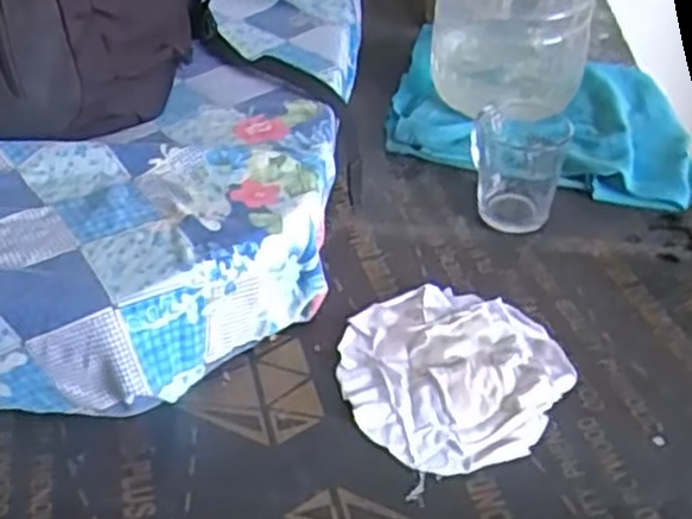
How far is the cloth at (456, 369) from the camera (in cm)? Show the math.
Edge pixels: (336, 380), (577, 380)
Real size ≈ 18.9 cm
Size in the image = 577 − 336 = 241 px
Focal length ≈ 840 px
Distance = focal length × real size / size in the image = 840 × 18.9 / 241 = 65.9 cm
